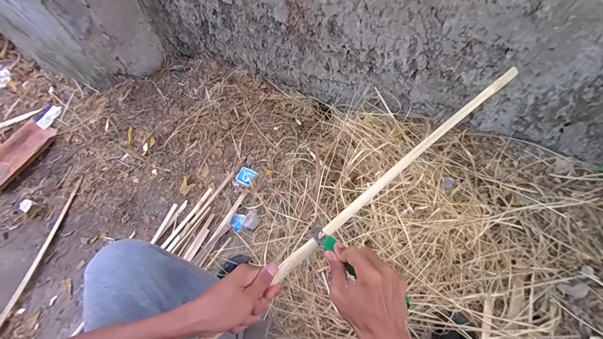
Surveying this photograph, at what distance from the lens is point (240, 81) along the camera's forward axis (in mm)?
1193

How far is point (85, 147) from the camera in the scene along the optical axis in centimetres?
112.8

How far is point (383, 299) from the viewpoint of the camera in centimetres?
35.0

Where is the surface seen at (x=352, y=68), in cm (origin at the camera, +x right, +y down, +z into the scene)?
(17.4, -34.8, 98.8)

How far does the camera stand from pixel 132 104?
3.843 ft

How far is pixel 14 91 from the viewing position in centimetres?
133.1

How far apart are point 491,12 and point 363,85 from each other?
1.340ft

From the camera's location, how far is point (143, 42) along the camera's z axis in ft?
3.858

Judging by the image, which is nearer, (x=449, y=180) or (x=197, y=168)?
(x=449, y=180)

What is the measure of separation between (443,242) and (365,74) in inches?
23.10

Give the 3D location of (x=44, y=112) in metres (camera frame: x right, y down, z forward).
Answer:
(-1.105, -0.246, 1.232)

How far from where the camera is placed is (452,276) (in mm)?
760

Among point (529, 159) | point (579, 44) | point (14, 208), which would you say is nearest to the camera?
point (579, 44)

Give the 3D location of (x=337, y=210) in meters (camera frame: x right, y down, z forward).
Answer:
(0.112, 0.128, 0.888)

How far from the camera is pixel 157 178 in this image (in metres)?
1.052

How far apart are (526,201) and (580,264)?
208 millimetres

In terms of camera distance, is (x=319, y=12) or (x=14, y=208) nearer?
(x=319, y=12)

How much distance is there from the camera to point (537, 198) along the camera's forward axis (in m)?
0.838

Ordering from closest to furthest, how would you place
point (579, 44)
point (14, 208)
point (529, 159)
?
point (579, 44) < point (529, 159) < point (14, 208)

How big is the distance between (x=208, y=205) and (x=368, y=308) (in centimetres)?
76.0

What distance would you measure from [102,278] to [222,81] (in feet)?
3.060

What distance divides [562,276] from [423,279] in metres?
0.396

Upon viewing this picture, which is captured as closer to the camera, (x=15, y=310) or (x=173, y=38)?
(x=15, y=310)
